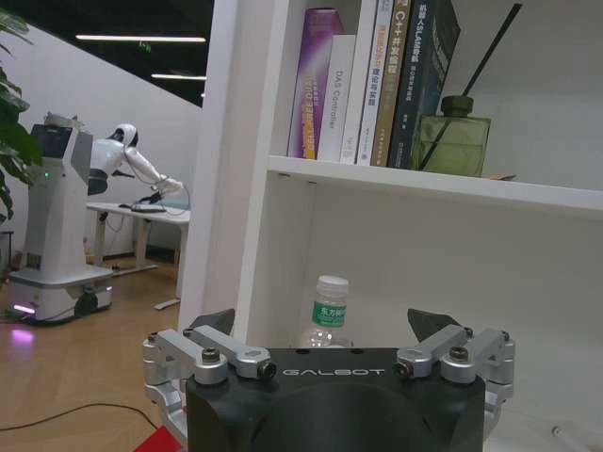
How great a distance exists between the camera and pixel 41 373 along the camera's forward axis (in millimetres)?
1829

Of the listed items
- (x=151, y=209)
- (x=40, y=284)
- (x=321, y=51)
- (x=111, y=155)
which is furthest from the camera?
(x=151, y=209)

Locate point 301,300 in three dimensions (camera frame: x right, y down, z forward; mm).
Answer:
(-3, 130, 691)

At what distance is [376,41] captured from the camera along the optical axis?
45.4 cm

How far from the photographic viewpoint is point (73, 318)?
2471mm

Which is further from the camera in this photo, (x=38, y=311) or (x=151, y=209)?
(x=151, y=209)

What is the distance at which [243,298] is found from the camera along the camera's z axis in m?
0.464

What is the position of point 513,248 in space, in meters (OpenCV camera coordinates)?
(0.337, 0.027, 0.587)

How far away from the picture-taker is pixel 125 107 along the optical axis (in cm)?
407.5

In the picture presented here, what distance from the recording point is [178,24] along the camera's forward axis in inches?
238.62

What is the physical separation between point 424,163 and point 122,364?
206.6 centimetres

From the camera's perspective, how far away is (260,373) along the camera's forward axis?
125 millimetres

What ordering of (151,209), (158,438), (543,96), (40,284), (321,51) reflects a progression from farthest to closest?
(151,209) → (40,284) → (158,438) → (543,96) → (321,51)

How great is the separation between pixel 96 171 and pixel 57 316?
1010 mm

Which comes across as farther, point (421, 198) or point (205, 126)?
point (205, 126)

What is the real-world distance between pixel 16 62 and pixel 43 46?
305 mm

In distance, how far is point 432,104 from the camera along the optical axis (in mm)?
551

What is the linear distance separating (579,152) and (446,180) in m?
0.320

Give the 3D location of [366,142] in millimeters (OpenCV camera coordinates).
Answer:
(81, -111, 464)

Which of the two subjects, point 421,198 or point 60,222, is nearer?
point 421,198

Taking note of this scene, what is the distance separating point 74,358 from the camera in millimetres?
2011

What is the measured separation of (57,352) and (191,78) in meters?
4.585

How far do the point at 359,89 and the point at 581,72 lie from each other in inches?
14.23
